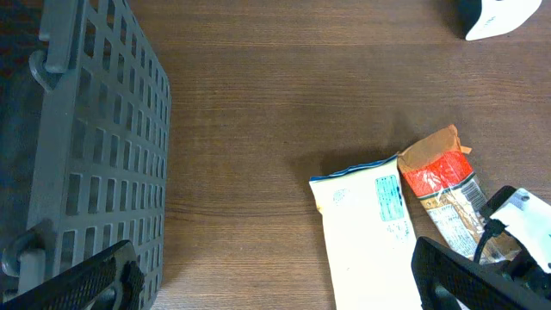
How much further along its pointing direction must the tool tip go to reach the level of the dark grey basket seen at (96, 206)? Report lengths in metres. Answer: Approximately 0.105 metres
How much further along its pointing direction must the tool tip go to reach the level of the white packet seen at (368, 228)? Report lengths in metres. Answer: Approximately 0.226 metres
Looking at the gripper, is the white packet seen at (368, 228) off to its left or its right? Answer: Right
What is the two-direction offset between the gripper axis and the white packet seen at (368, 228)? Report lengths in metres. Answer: 0.122 metres right, 0.182 metres down
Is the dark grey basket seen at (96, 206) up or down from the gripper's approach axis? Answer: Down
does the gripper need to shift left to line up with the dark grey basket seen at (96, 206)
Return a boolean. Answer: True
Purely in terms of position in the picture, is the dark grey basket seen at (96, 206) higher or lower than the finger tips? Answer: Higher
